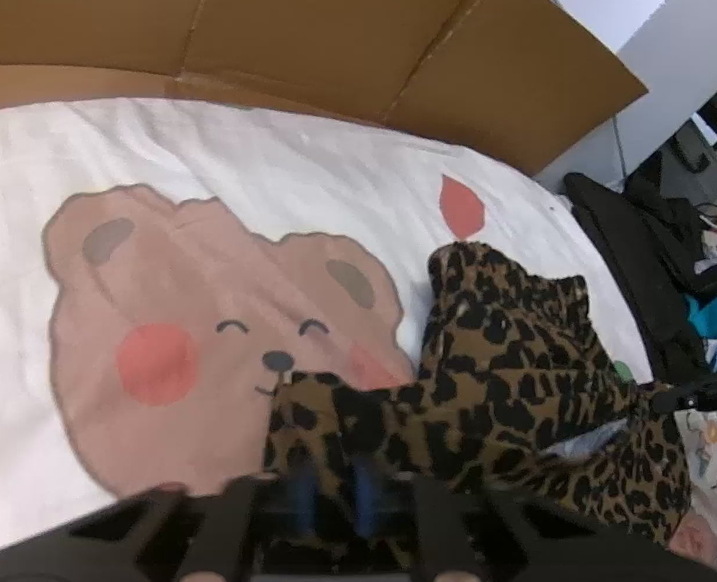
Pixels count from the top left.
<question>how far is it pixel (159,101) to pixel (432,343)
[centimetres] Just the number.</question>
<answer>24.9</answer>
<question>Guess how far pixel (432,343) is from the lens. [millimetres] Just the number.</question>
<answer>215</answer>
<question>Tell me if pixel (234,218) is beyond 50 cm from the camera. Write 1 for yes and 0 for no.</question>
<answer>0</answer>
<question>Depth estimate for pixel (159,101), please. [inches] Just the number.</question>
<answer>10.5</answer>
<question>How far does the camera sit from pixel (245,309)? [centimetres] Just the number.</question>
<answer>20.0</answer>
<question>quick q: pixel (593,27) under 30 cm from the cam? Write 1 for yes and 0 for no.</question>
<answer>0</answer>
